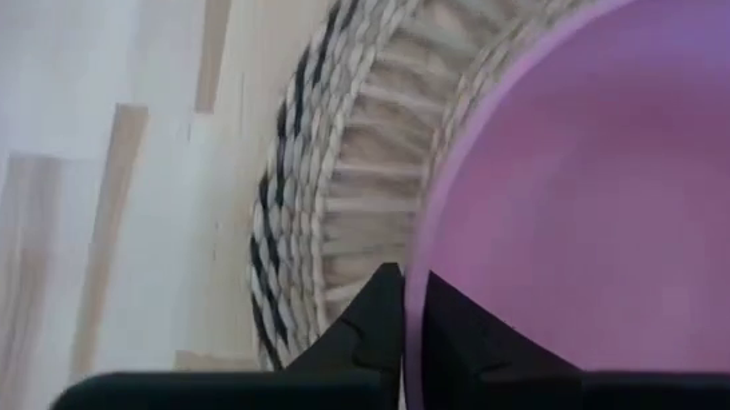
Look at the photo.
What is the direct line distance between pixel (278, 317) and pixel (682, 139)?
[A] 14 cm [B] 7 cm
[A]

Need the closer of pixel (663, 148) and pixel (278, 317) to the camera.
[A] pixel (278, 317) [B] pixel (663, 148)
[B]

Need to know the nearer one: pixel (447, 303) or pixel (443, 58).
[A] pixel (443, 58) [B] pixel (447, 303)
[B]

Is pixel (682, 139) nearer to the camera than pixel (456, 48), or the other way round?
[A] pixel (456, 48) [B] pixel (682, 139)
[B]

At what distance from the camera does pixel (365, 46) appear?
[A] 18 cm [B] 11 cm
[A]

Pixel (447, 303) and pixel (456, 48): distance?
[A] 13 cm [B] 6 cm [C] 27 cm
[A]

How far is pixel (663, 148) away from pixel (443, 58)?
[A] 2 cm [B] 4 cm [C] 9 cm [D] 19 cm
[C]

